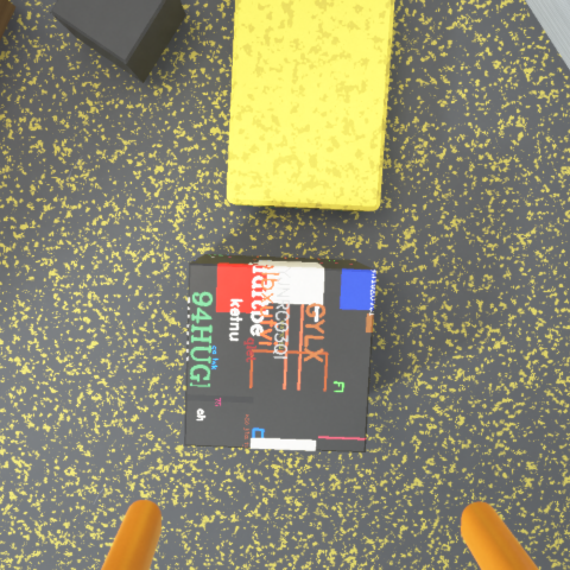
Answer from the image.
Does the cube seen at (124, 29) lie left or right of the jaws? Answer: left
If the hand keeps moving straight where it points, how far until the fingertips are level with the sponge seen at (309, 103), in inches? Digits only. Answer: 6.1
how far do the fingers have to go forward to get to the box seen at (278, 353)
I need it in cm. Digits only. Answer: 11.9
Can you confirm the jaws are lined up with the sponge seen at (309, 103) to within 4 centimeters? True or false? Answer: false
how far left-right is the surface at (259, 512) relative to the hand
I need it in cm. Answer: 1.3 to the left
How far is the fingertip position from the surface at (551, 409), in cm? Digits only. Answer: 23.3
